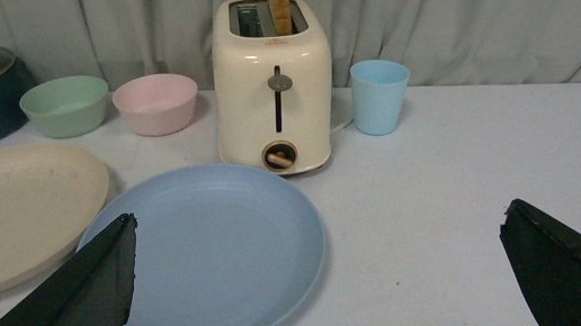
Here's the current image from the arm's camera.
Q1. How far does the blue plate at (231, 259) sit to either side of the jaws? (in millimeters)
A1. The left/right gap between the gripper fingers and the blue plate at (231, 259) measures 40 mm left.

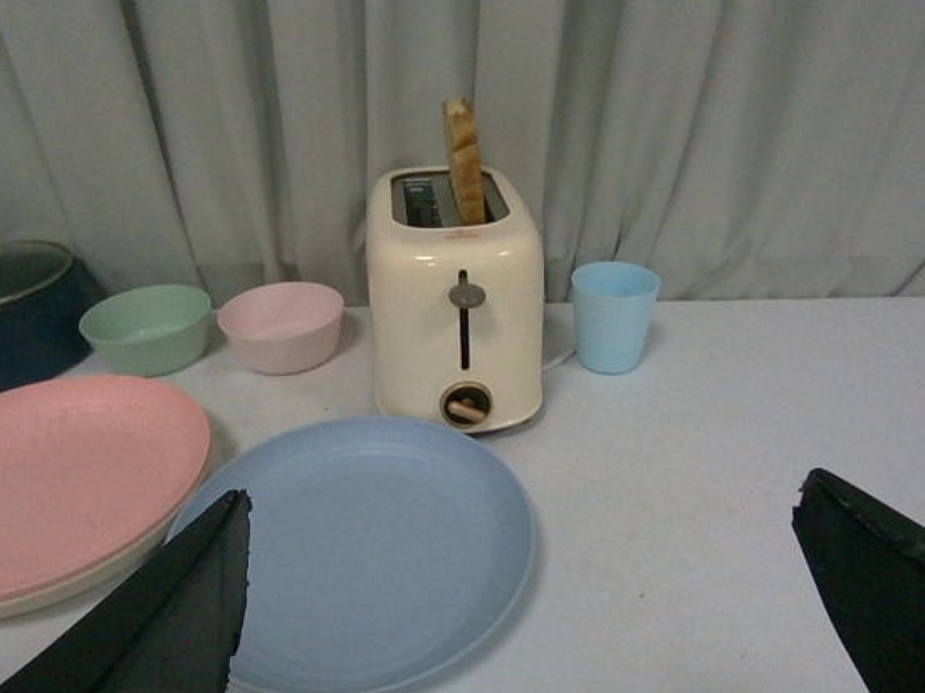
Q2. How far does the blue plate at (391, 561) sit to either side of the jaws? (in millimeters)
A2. The left/right gap between the gripper fingers and the blue plate at (391, 561) measures 40 mm left.

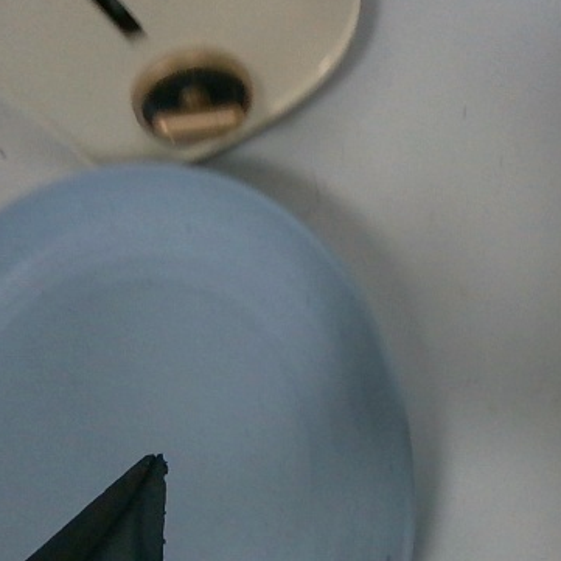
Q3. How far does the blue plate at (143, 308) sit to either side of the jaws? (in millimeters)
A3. The left/right gap between the gripper fingers and the blue plate at (143, 308) measures 85 mm left.

